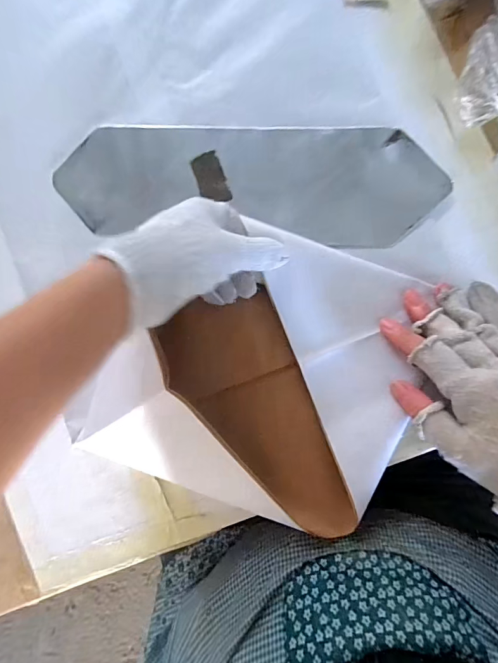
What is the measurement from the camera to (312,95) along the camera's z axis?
311 millimetres

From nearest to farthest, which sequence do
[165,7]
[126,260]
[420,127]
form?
1. [126,260]
2. [420,127]
3. [165,7]

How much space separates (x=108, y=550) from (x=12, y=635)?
1.102m

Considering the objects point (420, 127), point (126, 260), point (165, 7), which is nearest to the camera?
point (126, 260)

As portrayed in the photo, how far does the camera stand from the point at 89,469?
34.5cm

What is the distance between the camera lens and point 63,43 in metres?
0.341

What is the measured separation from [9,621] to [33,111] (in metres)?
1.310

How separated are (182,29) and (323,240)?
22.6cm

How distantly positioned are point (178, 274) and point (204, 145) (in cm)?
16.2

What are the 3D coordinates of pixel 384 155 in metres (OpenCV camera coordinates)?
(0.109, -0.142, 0.303)

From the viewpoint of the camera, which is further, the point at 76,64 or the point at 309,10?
the point at 76,64

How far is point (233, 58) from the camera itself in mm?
322

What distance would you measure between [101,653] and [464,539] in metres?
1.156

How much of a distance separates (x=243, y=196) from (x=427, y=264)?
160 millimetres

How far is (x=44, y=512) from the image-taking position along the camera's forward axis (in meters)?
0.353

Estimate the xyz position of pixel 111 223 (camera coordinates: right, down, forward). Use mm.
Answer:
(-122, -96, 336)

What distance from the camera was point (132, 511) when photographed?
0.341 metres

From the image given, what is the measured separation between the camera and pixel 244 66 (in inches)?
12.63

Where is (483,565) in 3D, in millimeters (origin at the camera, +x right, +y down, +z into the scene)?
(190, 190, 305)

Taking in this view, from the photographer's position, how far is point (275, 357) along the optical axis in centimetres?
31.9

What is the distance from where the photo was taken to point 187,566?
39.1cm

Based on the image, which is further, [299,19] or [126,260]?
[299,19]
